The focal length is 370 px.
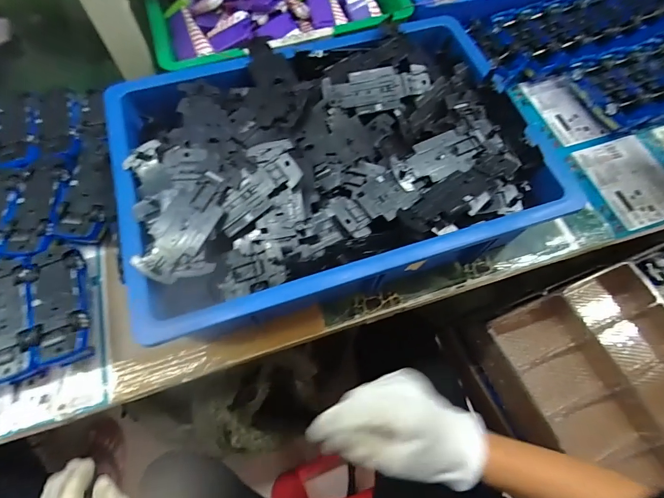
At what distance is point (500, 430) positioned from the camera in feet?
2.11

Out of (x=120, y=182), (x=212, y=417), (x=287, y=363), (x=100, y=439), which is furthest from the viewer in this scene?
(x=100, y=439)

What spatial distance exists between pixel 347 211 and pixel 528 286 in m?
0.79

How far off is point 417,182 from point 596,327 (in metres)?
0.54

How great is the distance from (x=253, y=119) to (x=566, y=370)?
2.109ft

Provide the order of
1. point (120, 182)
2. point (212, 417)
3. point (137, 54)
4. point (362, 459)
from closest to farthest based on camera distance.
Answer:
point (362, 459) < point (120, 182) < point (137, 54) < point (212, 417)

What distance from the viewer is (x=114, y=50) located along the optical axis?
462 mm

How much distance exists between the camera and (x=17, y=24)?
34.19 inches

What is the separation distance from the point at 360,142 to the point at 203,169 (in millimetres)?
179

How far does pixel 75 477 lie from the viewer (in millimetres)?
321

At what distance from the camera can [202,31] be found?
0.53 meters

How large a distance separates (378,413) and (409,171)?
24.4 centimetres

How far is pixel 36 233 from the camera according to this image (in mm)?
423

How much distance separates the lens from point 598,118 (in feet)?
1.83

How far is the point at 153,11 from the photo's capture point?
0.53 m

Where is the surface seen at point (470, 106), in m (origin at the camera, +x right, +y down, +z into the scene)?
(0.164, -0.169, 0.440)

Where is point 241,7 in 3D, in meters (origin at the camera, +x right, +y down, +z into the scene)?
(-0.129, -0.341, 0.520)

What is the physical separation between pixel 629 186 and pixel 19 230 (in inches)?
31.08

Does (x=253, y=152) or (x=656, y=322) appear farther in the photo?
(x=656, y=322)

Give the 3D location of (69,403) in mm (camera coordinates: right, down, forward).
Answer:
(-274, 162, 383)

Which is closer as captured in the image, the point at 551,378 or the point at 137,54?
the point at 137,54

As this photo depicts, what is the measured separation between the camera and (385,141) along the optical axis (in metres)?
0.43

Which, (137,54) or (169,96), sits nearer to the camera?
(169,96)
